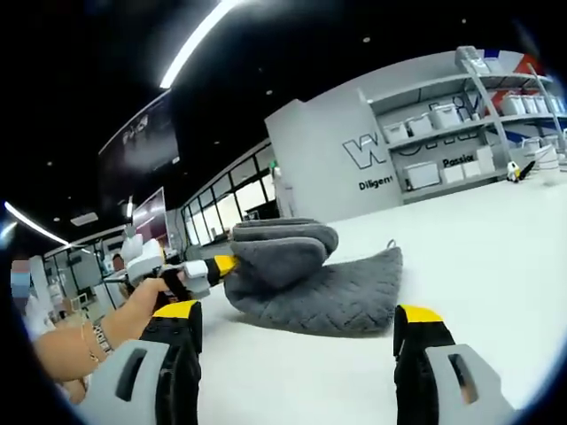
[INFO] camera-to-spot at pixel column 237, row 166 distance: 4.53 m.
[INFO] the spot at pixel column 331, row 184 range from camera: 2.76 m.
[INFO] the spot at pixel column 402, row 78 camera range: 1.77 m.
